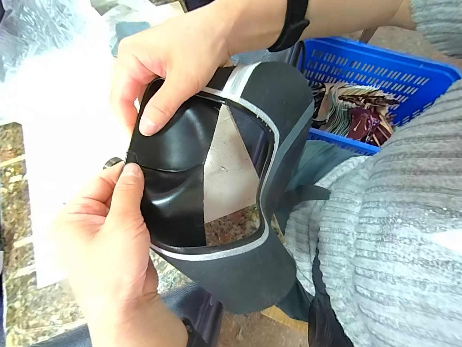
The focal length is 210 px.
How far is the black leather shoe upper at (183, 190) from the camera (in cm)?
19.5
